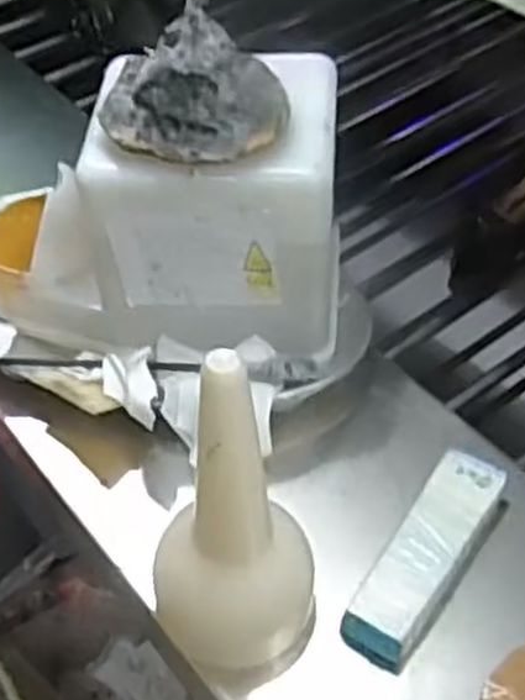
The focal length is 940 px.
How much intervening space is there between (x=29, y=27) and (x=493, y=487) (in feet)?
2.765

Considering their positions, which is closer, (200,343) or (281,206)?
(281,206)

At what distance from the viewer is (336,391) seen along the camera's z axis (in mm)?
655

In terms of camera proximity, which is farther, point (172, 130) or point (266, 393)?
point (266, 393)

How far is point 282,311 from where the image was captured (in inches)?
23.48

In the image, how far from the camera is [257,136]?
0.524 metres

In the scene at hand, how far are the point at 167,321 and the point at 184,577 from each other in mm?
186

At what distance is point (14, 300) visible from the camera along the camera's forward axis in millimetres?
652

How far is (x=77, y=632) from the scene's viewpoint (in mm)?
980

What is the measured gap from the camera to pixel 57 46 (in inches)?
41.48

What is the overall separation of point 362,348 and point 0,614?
503 millimetres

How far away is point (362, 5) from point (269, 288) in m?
0.642

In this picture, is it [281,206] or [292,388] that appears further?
[292,388]

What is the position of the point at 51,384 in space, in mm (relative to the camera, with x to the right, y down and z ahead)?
(-138, 23, 605)

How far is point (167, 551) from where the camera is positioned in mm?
512

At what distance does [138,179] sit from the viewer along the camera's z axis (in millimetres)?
537

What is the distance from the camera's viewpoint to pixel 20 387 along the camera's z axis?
2.055ft

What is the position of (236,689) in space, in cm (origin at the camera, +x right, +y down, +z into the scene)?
(-1.4, 18.3, 50.4)

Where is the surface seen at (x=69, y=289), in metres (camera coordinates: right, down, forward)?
(-0.134, -0.042, 0.643)

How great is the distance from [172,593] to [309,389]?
17.9 cm

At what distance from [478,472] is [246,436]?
19.7 centimetres
